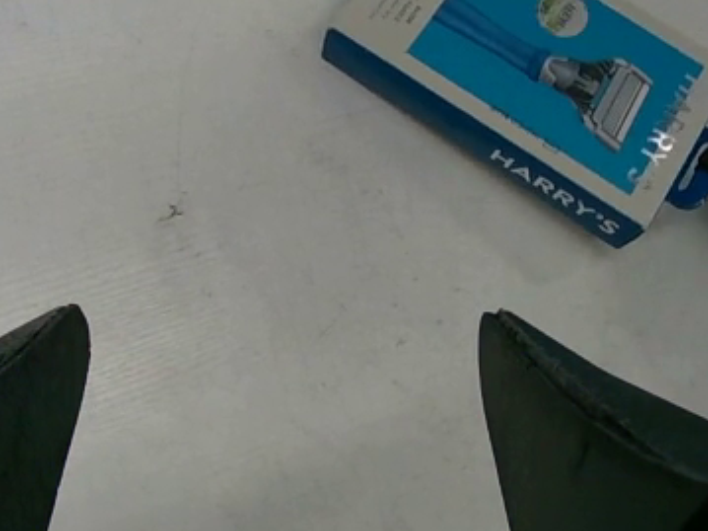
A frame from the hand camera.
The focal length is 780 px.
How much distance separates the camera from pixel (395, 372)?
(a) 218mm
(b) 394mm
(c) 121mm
(b)
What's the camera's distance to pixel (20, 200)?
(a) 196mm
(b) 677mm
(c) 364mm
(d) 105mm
(c)
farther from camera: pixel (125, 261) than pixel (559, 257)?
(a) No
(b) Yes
(a)
